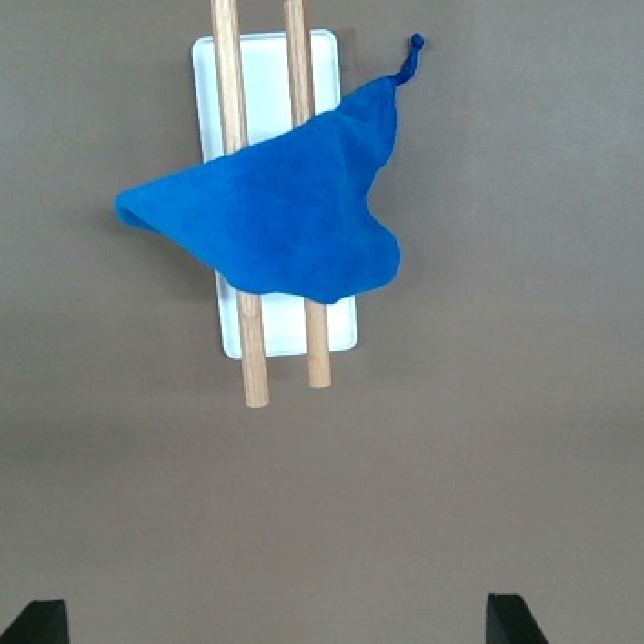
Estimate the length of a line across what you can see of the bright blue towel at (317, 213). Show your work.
Actual span ≈ 11.3 cm
Edges: (277, 138), (360, 292)
Apparent span = √((360 − 277)² + (292 − 138)²) = 175 px
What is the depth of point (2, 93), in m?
0.515
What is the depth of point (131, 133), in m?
0.526
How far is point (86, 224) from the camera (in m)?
0.538
